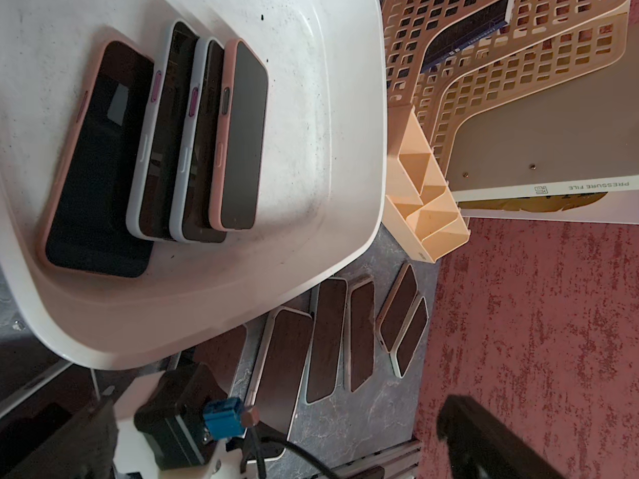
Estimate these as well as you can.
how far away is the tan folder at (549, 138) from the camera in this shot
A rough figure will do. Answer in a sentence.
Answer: The tan folder at (549, 138) is at a depth of 0.49 m.
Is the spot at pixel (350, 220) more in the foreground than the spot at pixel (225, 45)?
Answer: nope
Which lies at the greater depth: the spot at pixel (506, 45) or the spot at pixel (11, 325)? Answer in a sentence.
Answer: Of the spot at pixel (506, 45) and the spot at pixel (11, 325), the one sitting further away is the spot at pixel (506, 45).
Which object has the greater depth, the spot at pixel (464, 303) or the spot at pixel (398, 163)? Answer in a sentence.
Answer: From the camera's viewpoint, the farther of the spot at pixel (464, 303) and the spot at pixel (398, 163) is the spot at pixel (464, 303).
